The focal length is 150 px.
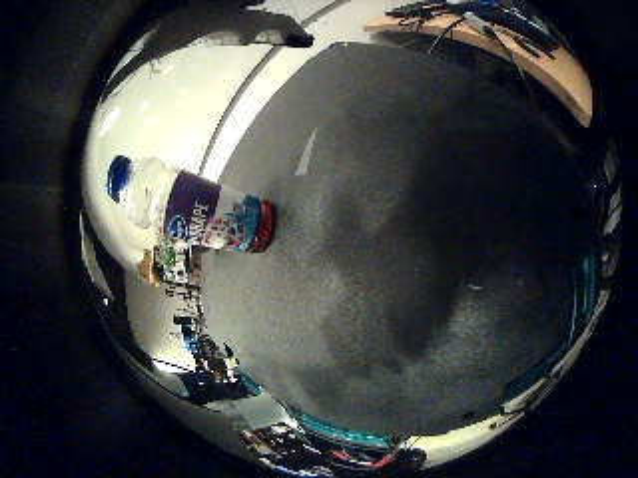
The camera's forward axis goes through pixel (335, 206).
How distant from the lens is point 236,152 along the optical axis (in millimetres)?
578

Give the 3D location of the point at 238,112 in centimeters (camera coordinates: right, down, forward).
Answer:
(-53.5, -44.4, 55.4)

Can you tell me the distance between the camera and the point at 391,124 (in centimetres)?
10.7

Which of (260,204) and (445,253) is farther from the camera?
(260,204)

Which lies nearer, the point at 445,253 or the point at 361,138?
the point at 445,253

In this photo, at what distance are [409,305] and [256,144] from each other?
448mm

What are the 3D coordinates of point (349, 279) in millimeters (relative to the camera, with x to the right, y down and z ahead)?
(1, 47, 89)

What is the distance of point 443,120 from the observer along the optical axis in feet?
0.273

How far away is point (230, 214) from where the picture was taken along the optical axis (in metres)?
0.117

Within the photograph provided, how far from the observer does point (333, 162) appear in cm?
13.1

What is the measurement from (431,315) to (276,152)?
10.66 inches

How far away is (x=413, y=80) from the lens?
10.8 cm

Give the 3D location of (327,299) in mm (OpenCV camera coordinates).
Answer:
(-14, 66, 93)

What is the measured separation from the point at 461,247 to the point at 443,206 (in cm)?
2.3

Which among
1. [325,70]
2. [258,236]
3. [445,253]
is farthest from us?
[325,70]

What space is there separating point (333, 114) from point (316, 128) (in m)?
0.028

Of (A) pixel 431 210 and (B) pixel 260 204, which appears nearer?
(A) pixel 431 210

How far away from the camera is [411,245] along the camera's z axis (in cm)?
7.6

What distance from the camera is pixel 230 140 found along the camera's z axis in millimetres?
653

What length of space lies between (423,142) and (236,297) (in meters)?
0.306

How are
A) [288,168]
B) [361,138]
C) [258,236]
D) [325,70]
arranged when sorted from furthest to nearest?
[325,70] > [288,168] > [258,236] > [361,138]

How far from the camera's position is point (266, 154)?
25.7cm

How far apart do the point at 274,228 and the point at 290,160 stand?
0.087m
